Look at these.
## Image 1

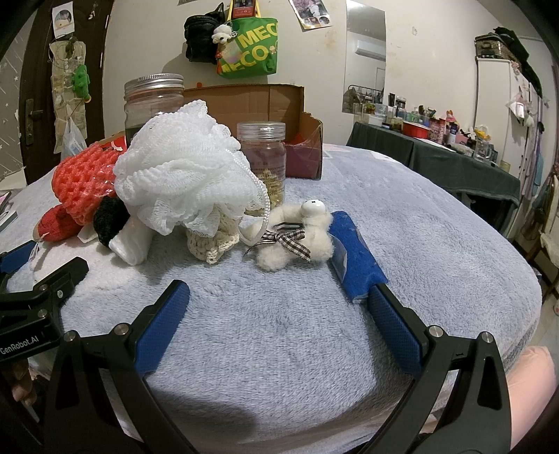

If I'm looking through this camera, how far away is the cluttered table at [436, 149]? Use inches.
26.6 in

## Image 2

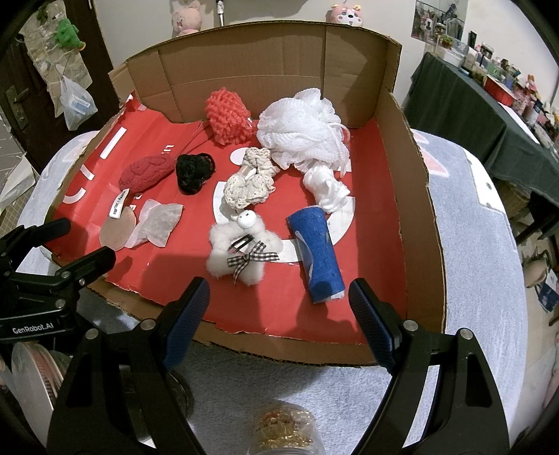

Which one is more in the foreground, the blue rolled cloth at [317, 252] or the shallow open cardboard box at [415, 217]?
the shallow open cardboard box

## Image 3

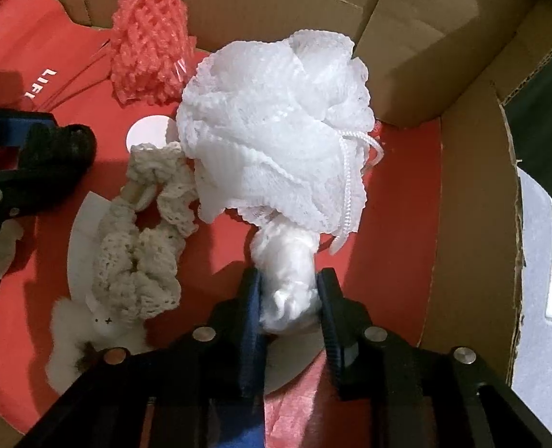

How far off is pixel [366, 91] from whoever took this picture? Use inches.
4.6 in

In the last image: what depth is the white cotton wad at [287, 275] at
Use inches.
4.4 in

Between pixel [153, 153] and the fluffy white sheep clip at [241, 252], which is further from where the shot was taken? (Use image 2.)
pixel [153, 153]

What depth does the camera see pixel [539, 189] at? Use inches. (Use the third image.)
8.1 in

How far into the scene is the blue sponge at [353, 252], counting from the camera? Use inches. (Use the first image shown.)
4.8 in

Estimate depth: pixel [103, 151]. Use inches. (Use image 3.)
5.4 in

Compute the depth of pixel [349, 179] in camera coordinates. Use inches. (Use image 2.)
8.4 in

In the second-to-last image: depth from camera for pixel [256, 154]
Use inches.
7.7 in

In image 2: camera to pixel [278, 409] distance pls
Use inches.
4.4 in

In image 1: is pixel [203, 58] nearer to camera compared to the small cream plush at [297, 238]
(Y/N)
N

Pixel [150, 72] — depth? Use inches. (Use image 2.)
8.3 in

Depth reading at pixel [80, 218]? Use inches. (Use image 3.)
4.9 in

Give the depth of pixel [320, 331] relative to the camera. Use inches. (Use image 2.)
5.4 in

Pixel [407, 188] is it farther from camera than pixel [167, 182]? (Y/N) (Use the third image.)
Y

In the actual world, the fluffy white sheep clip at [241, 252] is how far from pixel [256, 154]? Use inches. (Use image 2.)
3.7 in

